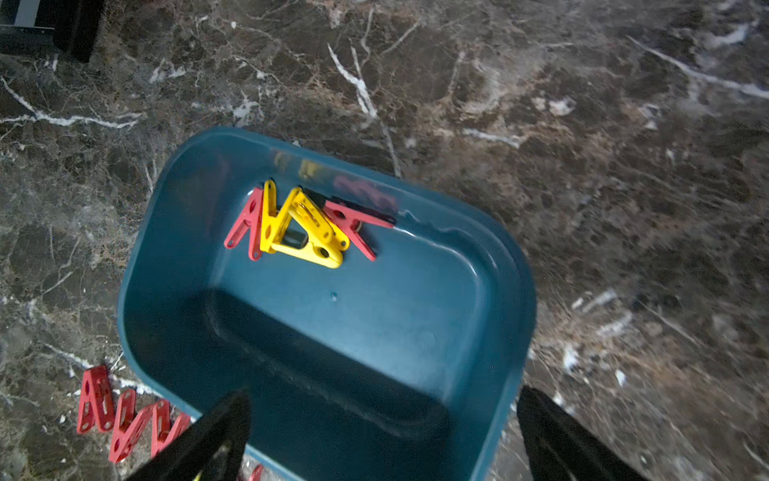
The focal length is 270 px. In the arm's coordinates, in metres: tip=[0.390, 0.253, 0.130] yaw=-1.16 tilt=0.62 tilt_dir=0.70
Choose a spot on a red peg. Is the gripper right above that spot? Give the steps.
Red peg: at (97, 408)
Going straight down, the gripper lands at: (412, 339)
Gap right in the picture ≈ -0.289 m
Gap up in the picture ≈ -0.068 m
Picture right, in the arm's axes = (cos(yaw), sin(yaw)) = (cos(-1.16), sin(-1.16)) = (0.399, -0.917)
Picture up, in the arm's axes = (-sin(yaw), cos(yaw)) = (0.917, 0.399)
Move = gap right × picture right + gap up × picture up = -0.289 × (0.399, -0.917) + (-0.068) × (0.917, 0.399) = (-0.178, 0.238) m
New position = tip + move = (0.390, 0.253) + (-0.178, 0.238) = (0.212, 0.491) m
Distance to move = √((-0.178)² + 0.238²) = 0.297 m
Lined up (within 0.02 m)? 0.297 ≥ 0.02, so no
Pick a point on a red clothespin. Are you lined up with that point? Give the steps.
Red clothespin: at (249, 221)
Going straight down, the gripper lands at: (412, 339)
Gap right in the picture ≈ -0.134 m
Gap up in the picture ≈ 0.087 m
Picture right, in the arm's axes = (cos(yaw), sin(yaw)) = (cos(-1.16), sin(-1.16)) = (0.399, -0.917)
Picture up, in the arm's axes = (-sin(yaw), cos(yaw)) = (0.917, 0.399)
Move = gap right × picture right + gap up × picture up = -0.134 × (0.399, -0.917) + 0.087 × (0.917, 0.399) = (0.026, 0.158) m
New position = tip + move = (0.390, 0.253) + (0.026, 0.158) = (0.416, 0.411) m
Distance to move = √(0.026² + 0.158²) = 0.160 m
Lined up (within 0.02 m)? 0.160 ≥ 0.02, so no
